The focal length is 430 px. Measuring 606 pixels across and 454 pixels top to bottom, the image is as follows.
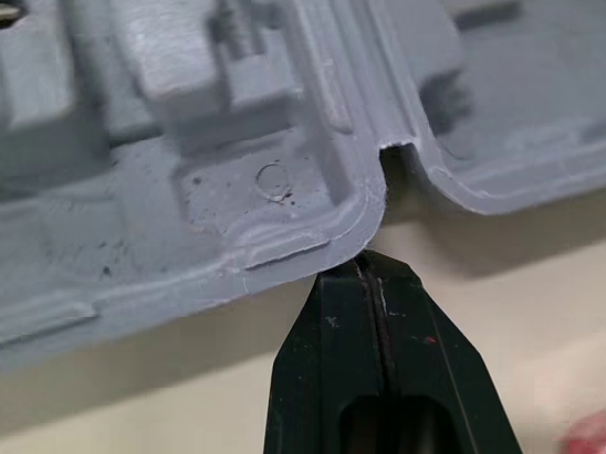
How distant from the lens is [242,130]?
103mm

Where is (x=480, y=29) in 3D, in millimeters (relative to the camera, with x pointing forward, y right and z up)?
(113, 47, 52)

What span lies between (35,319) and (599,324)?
12.1 cm

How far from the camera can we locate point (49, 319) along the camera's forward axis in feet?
0.24

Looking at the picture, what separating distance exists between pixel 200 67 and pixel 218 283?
46mm

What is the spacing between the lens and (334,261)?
80mm

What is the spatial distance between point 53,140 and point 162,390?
58 millimetres

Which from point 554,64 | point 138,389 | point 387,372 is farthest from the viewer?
point 554,64

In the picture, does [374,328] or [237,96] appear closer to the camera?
[374,328]

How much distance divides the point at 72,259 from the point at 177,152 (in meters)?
0.03

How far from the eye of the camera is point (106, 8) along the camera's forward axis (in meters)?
0.10

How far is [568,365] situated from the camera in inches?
3.98

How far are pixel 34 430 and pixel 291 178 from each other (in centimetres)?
7.7

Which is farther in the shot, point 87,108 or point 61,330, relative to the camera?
point 87,108

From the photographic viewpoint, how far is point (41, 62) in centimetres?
9.0

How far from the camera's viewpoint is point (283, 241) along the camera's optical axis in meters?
0.08

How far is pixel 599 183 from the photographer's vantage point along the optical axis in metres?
0.10

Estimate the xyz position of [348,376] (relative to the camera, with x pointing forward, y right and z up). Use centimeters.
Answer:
(5.9, 0.6, -2.0)

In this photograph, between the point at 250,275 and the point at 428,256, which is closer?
the point at 250,275

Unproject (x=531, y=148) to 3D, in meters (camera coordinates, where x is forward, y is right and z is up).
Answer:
(0.108, 0.058, 0.020)

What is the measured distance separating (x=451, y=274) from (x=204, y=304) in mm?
57

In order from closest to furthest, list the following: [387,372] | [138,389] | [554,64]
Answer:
[387,372]
[138,389]
[554,64]

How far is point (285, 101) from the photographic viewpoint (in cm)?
9.8
